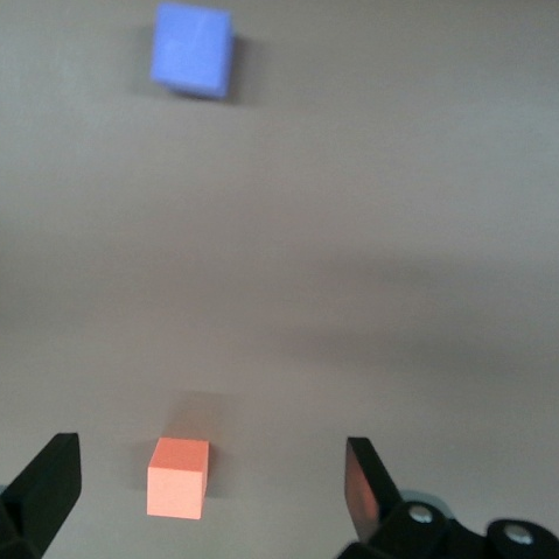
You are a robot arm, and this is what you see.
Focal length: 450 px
Prompt: wrist view, fingers at the purple cube at (191, 49), up or down?
A. up
B. down
Response: A

Prompt: To aim straight at the orange cube at (179, 476), how far up or down in the gripper frame should the gripper travel?
A. 19.4 cm down
B. 19.4 cm up
Response: A

Prompt: Tell me which way, left or right, the TCP should go for the purple cube at (191, 49).
A. left
B. right
Response: A

Prompt: Which way should I jog the tool to line it up with the orange cube at (179, 476), left or right?
A. right
B. left
Response: B

Prompt: How far forward, along the gripper's axis, is the orange cube at (179, 476) from the tips of the jaws?
A. 98.7 cm
B. 67.3 cm
C. 31.2 cm
D. 45.8 cm
Response: C

